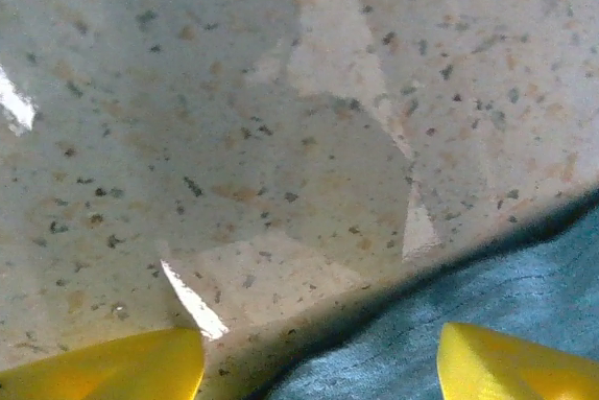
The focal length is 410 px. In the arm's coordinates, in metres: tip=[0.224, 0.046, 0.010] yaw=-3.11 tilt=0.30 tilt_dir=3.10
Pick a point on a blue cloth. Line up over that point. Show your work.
Blue cloth: at (566, 292)
Spot straight below the gripper: (310, 329)
Error right in the picture ≈ 0.075 m
Error up in the picture ≈ -0.006 m (measured in the arm's xy plane; from this camera angle, the point appears above the landing spot)
Picture right, in the arm's axes = (cos(yaw), sin(yaw)) = (cos(-3.11), sin(-3.11)) = (-1.000, -0.032)
Picture up, in the arm's axes = (-sin(yaw), cos(yaw)) = (0.032, -1.000)
Move = error right · picture right + error up · picture up = 0.075 · (-1.000, -0.032) + (-0.006) · (0.032, -1.000) = (-0.075, 0.004) m
Goal = tip + move = (0.224, 0.046) + (-0.075, 0.004) = (0.149, 0.050) m
Length of the move = √((-0.075)² + 0.004²) = 0.075 m
Lined up to begin with (within 0.02 m)? 0.075 ≥ 0.02, so no
